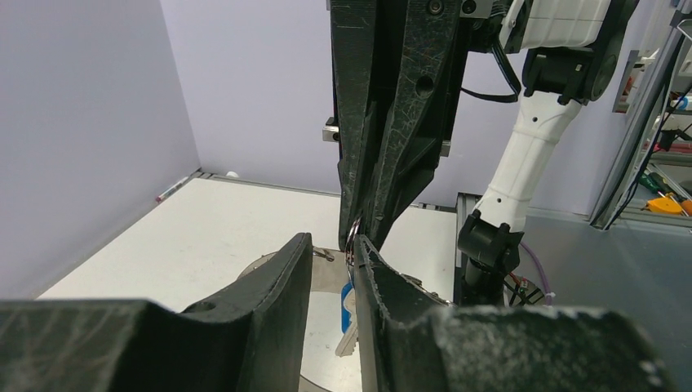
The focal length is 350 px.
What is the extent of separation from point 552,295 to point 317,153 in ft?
1.98

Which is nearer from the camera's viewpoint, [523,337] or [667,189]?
[523,337]

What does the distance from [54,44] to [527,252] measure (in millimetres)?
953

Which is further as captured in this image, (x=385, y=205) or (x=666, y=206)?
(x=666, y=206)

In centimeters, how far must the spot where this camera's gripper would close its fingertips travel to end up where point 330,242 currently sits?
58.5

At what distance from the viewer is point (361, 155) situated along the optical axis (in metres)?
0.16

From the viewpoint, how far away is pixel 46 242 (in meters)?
0.66

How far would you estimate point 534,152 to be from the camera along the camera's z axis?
1.563 ft

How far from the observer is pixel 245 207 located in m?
0.85

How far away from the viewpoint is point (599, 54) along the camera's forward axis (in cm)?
40.5

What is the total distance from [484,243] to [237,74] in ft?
2.28

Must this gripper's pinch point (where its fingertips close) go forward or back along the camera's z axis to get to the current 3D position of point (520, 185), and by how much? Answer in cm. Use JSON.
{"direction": "forward", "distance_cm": 34.3}

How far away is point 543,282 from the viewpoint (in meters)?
0.62

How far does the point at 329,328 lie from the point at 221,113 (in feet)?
2.15

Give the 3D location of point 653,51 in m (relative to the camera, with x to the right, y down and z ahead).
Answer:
(0.542, -0.260, 0.612)

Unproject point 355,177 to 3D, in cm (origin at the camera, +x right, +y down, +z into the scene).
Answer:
(0.5, -1.0, 16.2)

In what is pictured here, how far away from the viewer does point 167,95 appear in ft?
2.92

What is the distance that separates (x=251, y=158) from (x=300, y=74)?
0.937 feet

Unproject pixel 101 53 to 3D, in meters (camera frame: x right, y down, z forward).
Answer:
(-0.489, -0.296, 0.704)

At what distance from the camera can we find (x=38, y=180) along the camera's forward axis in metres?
0.63

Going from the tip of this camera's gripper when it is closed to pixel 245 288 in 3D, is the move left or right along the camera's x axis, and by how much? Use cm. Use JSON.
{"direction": "left", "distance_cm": 1.9}

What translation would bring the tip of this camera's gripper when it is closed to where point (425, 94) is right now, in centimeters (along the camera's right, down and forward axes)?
(4.2, -6.5, 0.9)

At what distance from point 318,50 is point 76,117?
0.51m

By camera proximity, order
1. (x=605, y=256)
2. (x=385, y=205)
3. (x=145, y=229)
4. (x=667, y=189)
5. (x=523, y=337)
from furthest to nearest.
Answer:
(x=667, y=189) > (x=145, y=229) > (x=605, y=256) > (x=385, y=205) > (x=523, y=337)

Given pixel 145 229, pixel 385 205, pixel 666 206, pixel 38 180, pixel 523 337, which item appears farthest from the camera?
pixel 666 206

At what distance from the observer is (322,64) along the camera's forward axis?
31.33 inches
